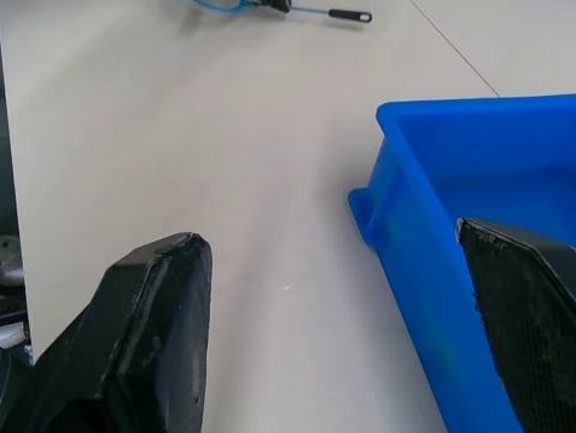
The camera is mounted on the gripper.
What's the as-the-crow-flies distance from the spot at (150, 260) to the spot at (151, 300) (inches)?
0.4 in
quick q: the spot at (329, 329) farther from cam than the spot at (129, 33)?
A) No B) Yes
A
Range to the spot at (0, 292)?
A) 64.7 in B) 36.0 in
B
